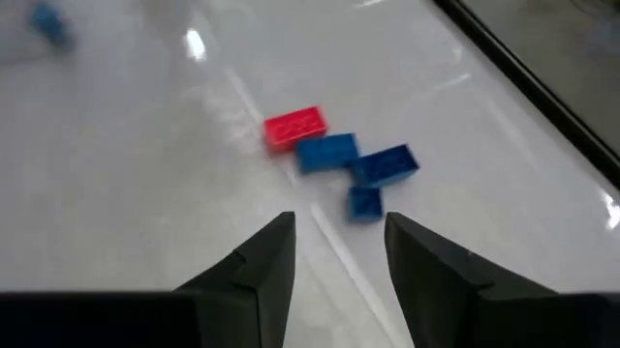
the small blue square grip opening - 3.3 cm
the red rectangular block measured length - 6.7 cm
